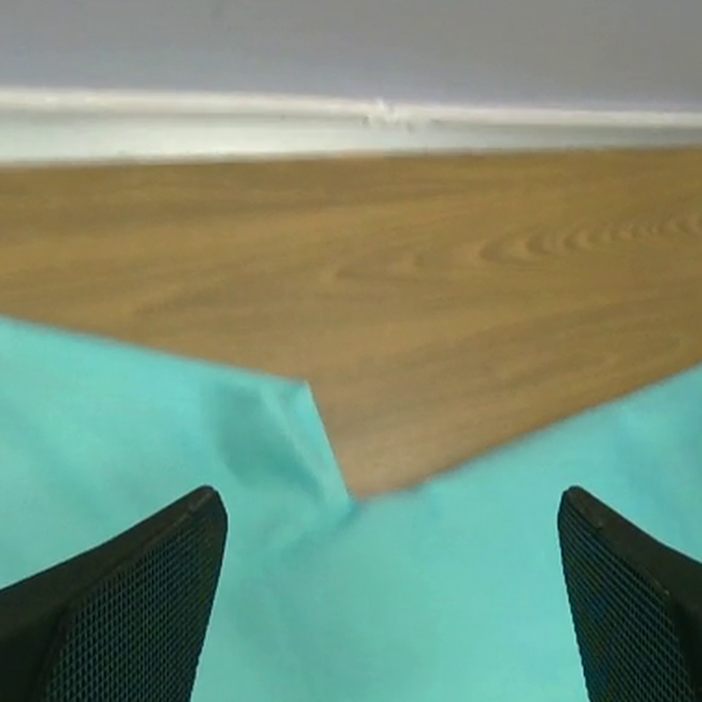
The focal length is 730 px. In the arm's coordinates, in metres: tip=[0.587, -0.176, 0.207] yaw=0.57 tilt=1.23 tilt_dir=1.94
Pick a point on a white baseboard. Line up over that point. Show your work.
White baseboard: pixel (376, 121)
Going straight down, the gripper lands at: (197, 571)
Offset right in the picture ≈ 0.074 m
Offset up in the picture ≈ 0.242 m
Picture right, in the arm's axes = (cos(yaw), sin(yaw)) = (cos(0.57), sin(0.57)) = (0.842, 0.540)
Picture up, in the arm's axes = (-sin(yaw), cos(yaw)) = (-0.540, 0.842)
Move = offset right × picture right + offset up × picture up = 0.074 × (0.842, 0.540) + 0.242 × (-0.540, 0.842) = (-0.068, 0.244) m
Goal = tip + move = (0.587, -0.176) + (-0.068, 0.244) = (0.519, 0.068) m
Length of the move = √((-0.068)² + 0.244²) = 0.253 m
Lined up before moving (within 0.02 m)? 0.253 ≥ 0.02, so no
